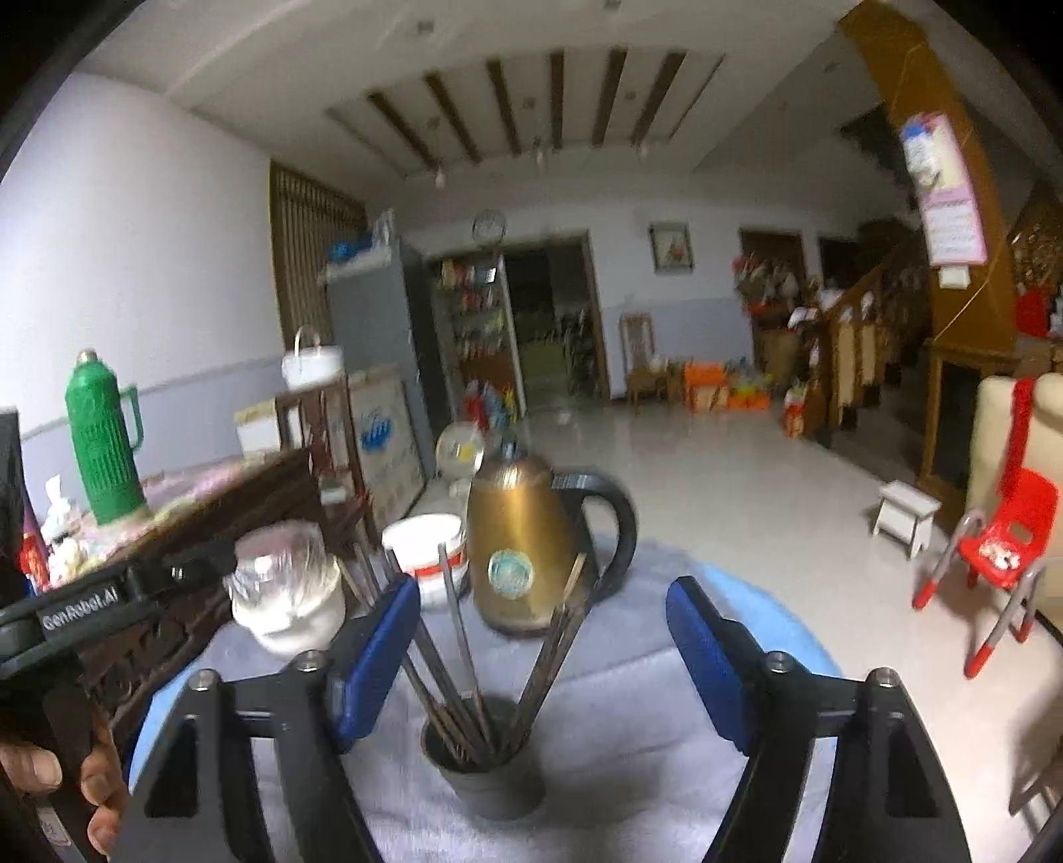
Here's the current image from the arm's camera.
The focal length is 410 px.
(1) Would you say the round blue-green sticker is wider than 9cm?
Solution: No.
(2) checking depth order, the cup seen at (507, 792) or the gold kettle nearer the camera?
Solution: The cup.
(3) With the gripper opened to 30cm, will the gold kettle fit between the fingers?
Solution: Yes.
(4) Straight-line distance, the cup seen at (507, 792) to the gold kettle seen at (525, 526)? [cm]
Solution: 27.8cm.
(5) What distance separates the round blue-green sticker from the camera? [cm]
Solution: 44.7cm.
